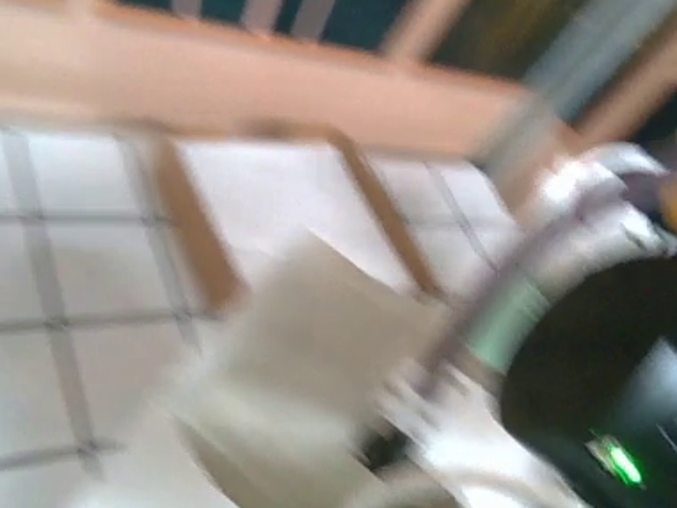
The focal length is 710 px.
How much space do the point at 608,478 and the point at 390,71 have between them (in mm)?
691

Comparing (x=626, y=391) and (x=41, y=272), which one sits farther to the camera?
(x=41, y=272)

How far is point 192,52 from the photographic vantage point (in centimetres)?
66.7

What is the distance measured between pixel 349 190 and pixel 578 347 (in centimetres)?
56.8

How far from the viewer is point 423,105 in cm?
87.0

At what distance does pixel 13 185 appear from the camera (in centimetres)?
56.9

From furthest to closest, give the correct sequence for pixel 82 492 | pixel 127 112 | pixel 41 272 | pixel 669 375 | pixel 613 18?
pixel 613 18 > pixel 127 112 > pixel 41 272 > pixel 82 492 > pixel 669 375

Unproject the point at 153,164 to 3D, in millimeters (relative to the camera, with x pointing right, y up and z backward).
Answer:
(-169, 82, -647)

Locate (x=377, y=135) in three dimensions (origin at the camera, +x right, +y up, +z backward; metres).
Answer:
(0.049, 0.146, -0.883)

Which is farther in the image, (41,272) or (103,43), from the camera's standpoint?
(103,43)

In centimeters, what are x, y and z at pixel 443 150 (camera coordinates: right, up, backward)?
(14.3, 14.1, -96.8)

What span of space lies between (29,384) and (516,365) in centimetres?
39.6

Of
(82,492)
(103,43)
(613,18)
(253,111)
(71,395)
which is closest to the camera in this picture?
(82,492)

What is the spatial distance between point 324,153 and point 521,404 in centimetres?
59.4

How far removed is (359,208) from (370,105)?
0.567 feet

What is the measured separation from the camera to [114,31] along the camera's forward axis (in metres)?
0.615

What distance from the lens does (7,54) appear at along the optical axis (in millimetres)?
591

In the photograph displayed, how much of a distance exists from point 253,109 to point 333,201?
147mm

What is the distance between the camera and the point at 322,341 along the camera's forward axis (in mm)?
308

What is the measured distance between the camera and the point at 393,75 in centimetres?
80.4

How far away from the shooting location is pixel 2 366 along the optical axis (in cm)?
47.2

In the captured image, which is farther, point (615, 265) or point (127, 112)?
point (127, 112)

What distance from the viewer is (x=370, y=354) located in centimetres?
30.7
